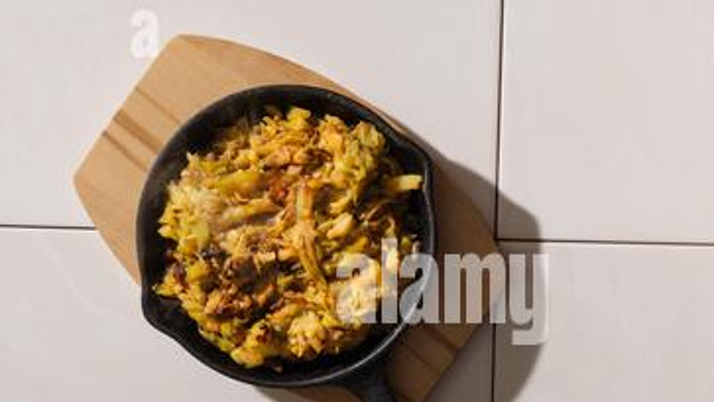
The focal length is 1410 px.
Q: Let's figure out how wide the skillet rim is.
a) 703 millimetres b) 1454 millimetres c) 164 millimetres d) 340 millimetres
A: c
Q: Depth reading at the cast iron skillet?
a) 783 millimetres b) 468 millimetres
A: a
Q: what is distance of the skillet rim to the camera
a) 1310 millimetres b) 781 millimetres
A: b
